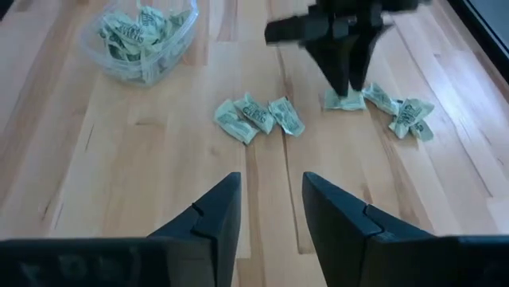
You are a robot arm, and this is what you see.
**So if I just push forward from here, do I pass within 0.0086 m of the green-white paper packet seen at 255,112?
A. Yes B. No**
B

